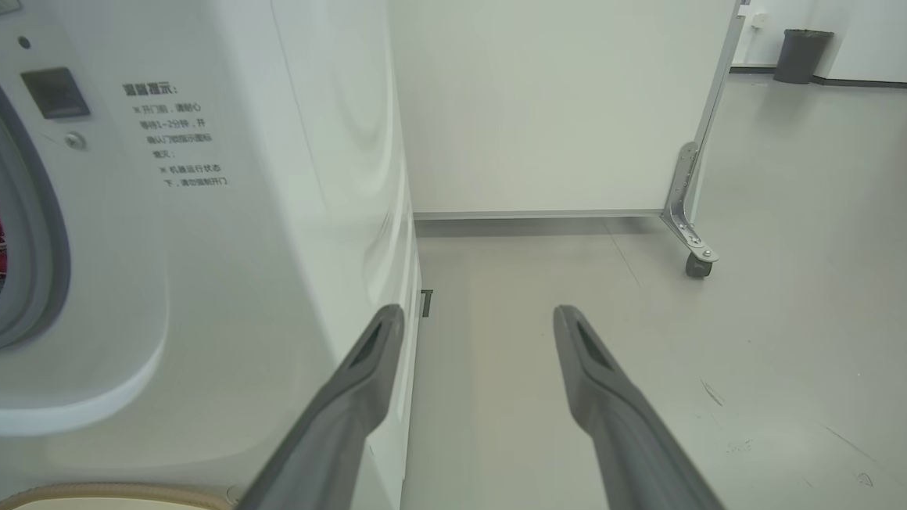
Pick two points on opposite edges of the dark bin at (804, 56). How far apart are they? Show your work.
Actual size ≈ 22.2 cm
Edge pixels: (781, 51), (819, 60)
Size in the image = √((819 - 781)² + (60 - 51)²) = 39 px
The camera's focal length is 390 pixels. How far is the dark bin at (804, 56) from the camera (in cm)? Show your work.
Depth = focal length · actual size / size in the image = 390 · 22.2 / 39 = 222.0 cm
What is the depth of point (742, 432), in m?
0.506
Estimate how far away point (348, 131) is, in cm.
28.5
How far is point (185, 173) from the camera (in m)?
0.164
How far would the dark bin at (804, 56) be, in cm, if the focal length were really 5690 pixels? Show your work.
Depth = focal length · actual size / size in the image = 5690 · 22.2 / 39 = 3238.9 cm
